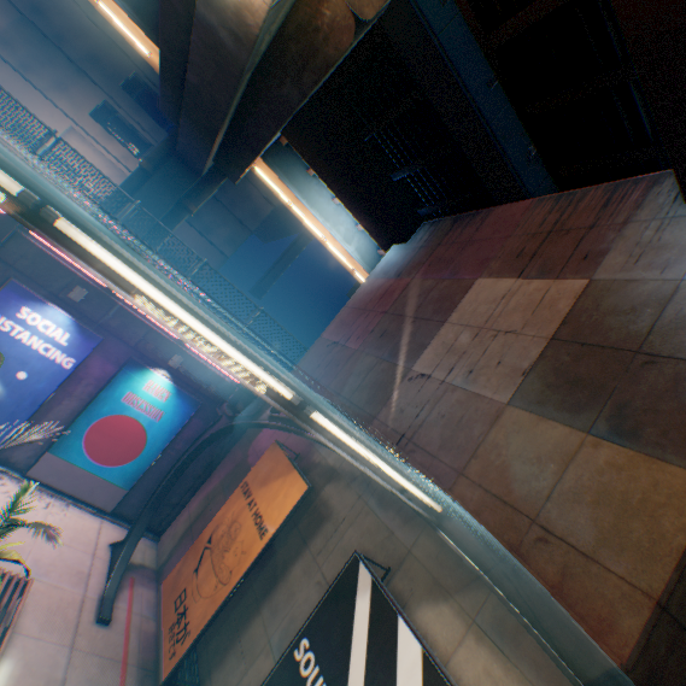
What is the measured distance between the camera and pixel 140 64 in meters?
28.3

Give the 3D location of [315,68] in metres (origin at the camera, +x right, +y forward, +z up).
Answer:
(-0.69, 9.83, 6.98)

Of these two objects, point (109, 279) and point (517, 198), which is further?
point (517, 198)

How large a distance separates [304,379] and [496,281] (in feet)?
23.5

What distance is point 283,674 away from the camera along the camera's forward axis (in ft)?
18.1

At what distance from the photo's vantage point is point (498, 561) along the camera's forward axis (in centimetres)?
380

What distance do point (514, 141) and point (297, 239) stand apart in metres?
51.7

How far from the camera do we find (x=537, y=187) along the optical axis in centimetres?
1275

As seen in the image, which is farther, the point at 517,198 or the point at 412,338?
the point at 517,198

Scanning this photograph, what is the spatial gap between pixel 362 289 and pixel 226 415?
22.4 feet

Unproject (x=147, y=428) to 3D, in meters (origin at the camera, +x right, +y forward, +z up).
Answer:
(-6.27, 12.69, -2.76)

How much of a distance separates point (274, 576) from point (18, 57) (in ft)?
115

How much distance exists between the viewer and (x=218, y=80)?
11.2m

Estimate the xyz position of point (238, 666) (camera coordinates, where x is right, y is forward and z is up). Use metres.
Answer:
(-1.97, 7.39, -6.12)

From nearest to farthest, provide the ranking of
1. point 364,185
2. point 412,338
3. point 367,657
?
point 367,657 < point 412,338 < point 364,185

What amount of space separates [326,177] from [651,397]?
13.0 meters

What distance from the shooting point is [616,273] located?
6.94 metres

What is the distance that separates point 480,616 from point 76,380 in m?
12.1

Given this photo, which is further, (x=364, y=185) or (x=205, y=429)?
(x=364, y=185)

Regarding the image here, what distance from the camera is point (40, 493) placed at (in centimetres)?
1159

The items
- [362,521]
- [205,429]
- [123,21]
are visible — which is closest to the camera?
[362,521]

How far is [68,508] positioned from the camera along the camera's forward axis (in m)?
11.8

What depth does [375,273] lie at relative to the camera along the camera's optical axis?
15255 mm
